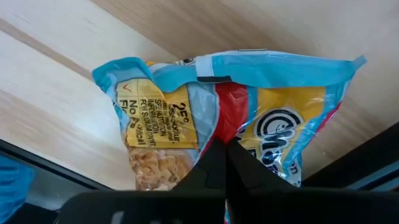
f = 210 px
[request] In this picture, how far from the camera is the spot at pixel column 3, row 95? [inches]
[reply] 7.1 inches
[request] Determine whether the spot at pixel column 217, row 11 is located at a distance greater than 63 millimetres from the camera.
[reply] Yes
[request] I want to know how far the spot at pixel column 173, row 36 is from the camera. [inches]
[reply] 5.3 inches
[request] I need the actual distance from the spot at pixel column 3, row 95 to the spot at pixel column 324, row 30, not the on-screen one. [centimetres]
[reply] 24.7 centimetres
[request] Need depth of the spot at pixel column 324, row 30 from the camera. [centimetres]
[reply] 11.9 centimetres
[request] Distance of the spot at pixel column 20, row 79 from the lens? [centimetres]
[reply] 16.9 centimetres
